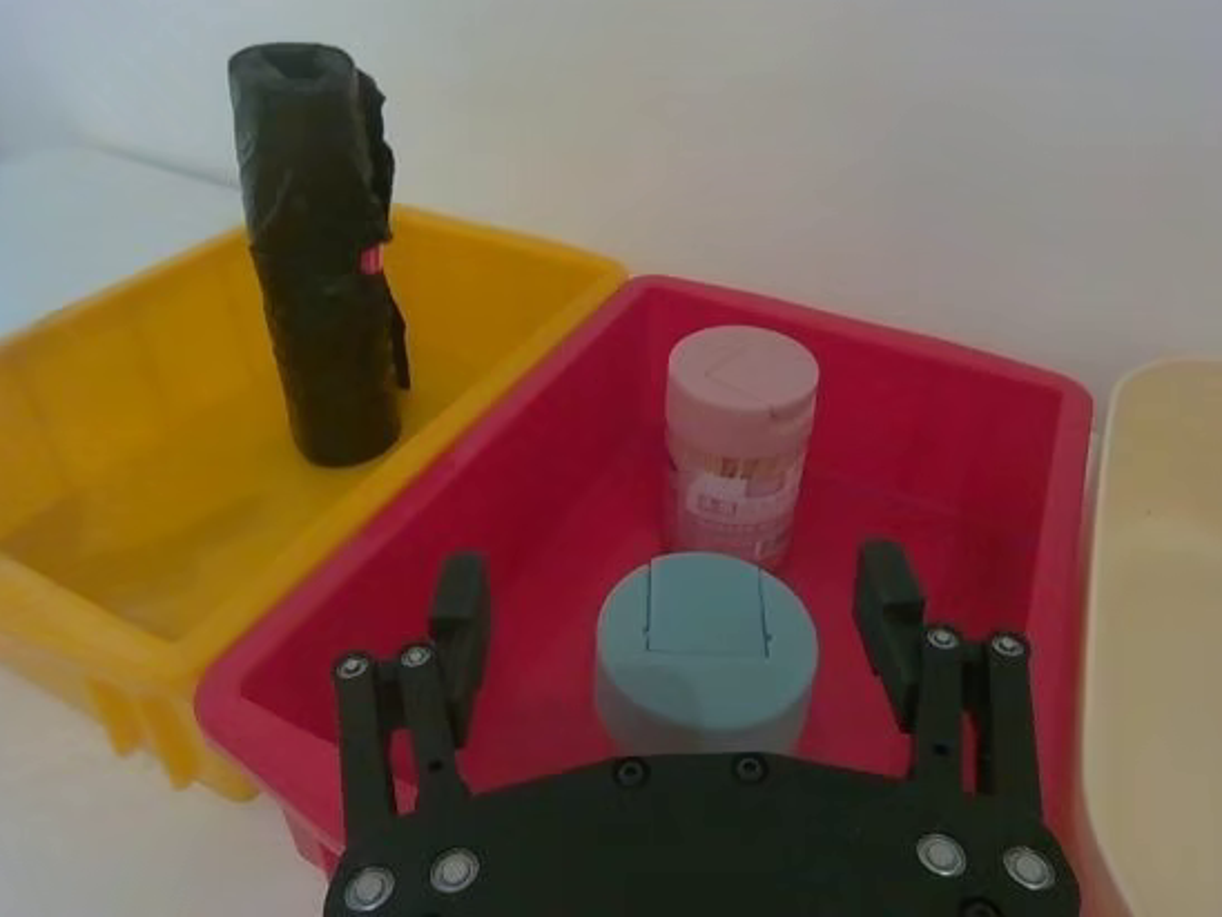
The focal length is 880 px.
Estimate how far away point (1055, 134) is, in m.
0.361
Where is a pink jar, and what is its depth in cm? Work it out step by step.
Pixel: (736, 442)
Endpoints: (665, 432), (806, 453)
Size in pixels = sqrt((806 - 665)^2 + (453 - 432)^2) = 143 px
True size ≈ 4.7 cm
Depth = focal length * true size / size in pixels = 880 * 4.7 / 143 = 28.9 cm
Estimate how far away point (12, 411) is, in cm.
31.5
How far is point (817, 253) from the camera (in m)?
0.443
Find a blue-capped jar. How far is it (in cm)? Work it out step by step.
Pixel: (703, 645)
Endpoints: (598, 651), (819, 651)
Size in pixels = 819 - 598 = 221 px
True size ≈ 4.9 cm
Depth = focal length * true size / size in pixels = 880 * 4.9 / 221 = 19.5 cm
